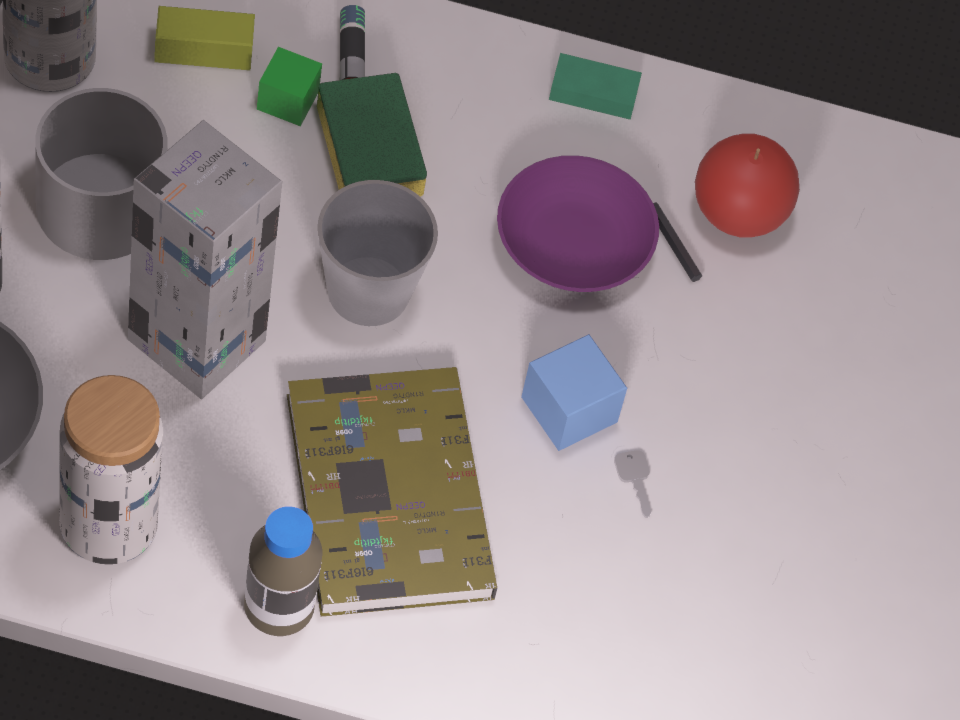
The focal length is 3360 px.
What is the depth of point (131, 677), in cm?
318.5
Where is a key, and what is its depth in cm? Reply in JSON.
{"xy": [634, 475], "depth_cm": 228.9}
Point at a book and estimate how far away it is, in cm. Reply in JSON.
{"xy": [391, 491], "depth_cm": 224.4}
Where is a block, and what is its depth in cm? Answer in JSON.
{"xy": [595, 86], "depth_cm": 243.8}
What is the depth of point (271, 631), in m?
2.19
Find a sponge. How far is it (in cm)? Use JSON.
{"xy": [371, 132], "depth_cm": 238.2}
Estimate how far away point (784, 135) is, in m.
2.46
